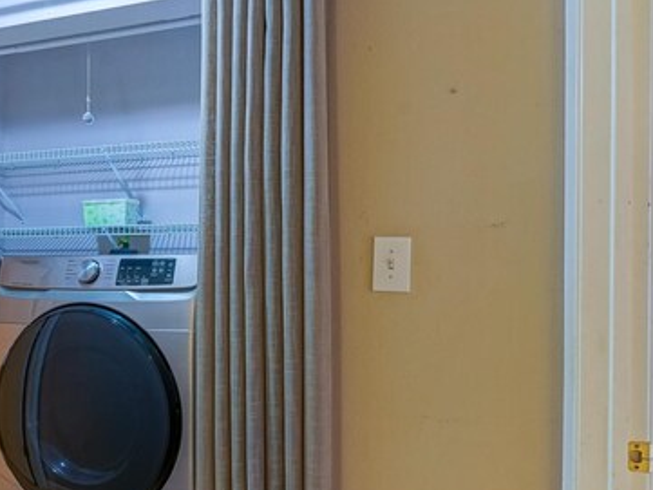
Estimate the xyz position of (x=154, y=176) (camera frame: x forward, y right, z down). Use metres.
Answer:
(2.08, -0.70, -0.27)

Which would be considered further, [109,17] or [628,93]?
[109,17]

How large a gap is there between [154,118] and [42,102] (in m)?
0.61

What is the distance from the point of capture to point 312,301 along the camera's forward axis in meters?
1.19

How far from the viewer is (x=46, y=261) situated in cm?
147

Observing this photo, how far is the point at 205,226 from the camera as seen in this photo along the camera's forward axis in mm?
1249

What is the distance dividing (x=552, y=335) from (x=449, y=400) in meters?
0.26

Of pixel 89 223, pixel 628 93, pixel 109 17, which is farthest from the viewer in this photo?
pixel 89 223

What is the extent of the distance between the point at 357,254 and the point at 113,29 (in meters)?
1.00

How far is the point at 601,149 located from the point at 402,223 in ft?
1.38

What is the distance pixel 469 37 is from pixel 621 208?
1.64 feet

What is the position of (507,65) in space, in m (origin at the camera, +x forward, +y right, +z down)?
(1.27, 0.40, -0.40)

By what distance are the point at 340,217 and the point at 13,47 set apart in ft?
4.03

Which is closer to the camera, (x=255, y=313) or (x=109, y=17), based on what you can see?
(x=255, y=313)

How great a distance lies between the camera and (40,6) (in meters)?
1.46

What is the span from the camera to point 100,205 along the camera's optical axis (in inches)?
74.1

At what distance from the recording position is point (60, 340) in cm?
141

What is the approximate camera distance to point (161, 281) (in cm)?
138

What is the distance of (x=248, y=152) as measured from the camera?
1.23m

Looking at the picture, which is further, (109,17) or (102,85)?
(102,85)

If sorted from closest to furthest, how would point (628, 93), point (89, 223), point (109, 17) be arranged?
point (628, 93) → point (109, 17) → point (89, 223)

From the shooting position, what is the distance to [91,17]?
1459 mm

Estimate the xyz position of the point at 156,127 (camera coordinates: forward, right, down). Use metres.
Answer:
(2.10, -0.69, -0.47)
